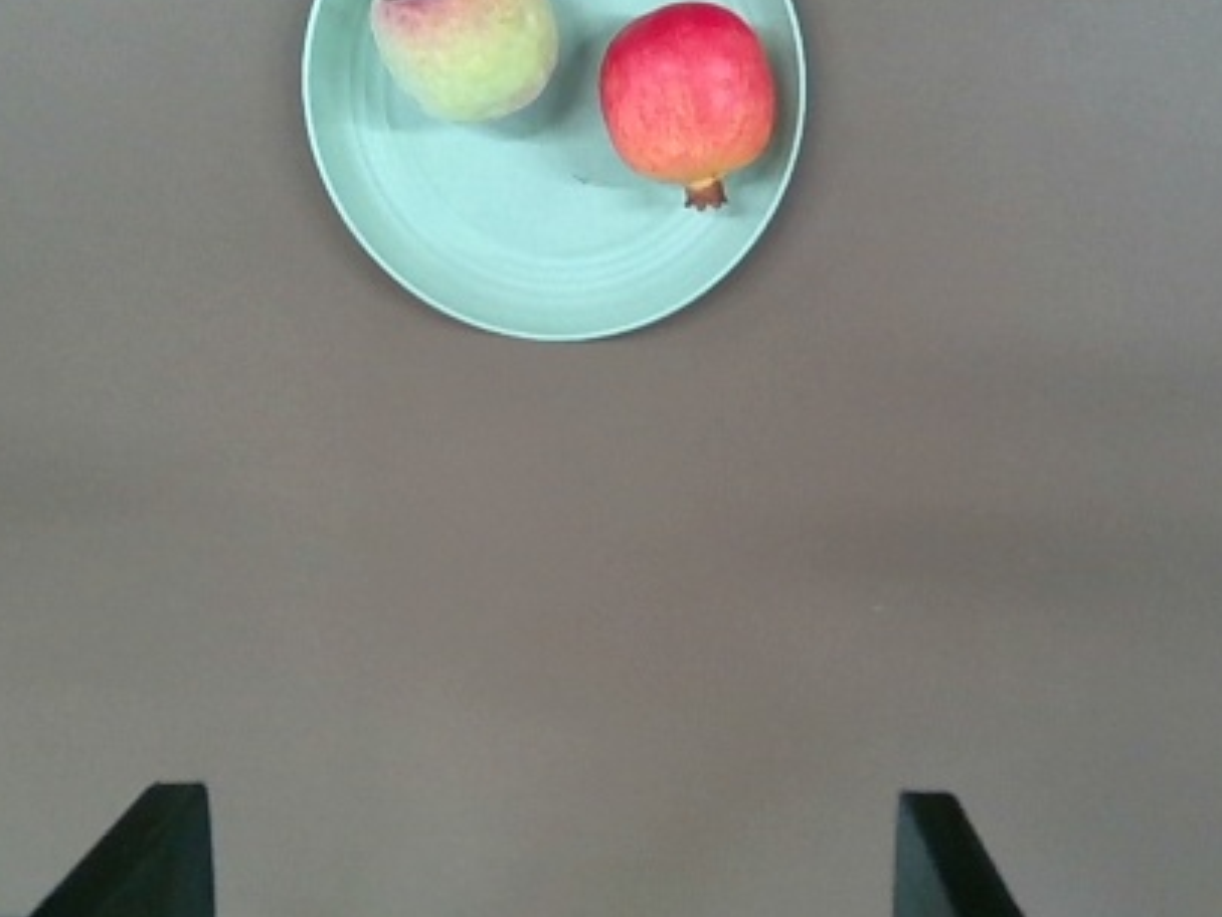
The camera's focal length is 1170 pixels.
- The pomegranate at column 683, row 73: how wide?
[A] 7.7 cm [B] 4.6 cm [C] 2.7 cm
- A
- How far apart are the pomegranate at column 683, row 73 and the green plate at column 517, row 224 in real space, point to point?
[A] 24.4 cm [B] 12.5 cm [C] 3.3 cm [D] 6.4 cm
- B
